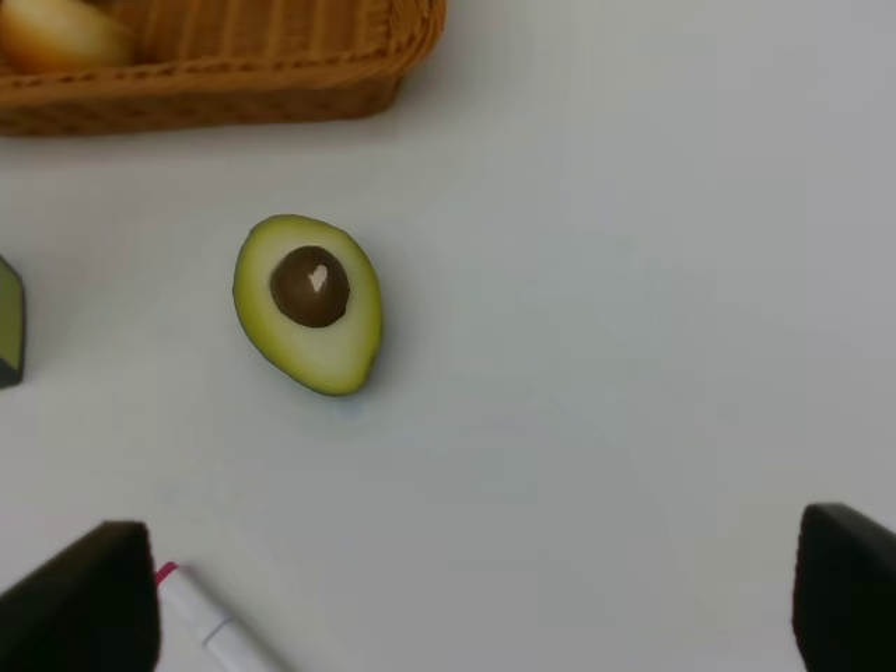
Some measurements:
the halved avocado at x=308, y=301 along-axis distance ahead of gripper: 25 centimetres
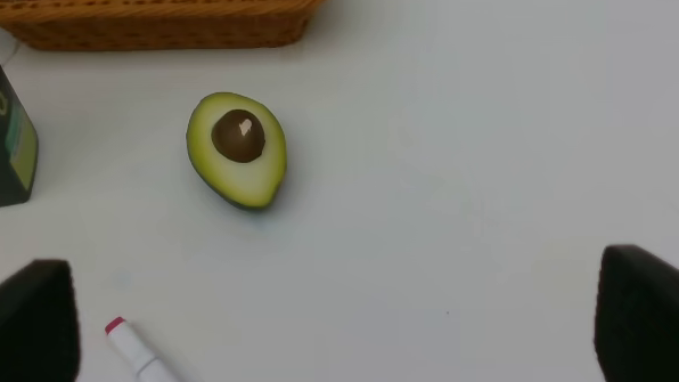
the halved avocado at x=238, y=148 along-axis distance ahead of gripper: 30 centimetres
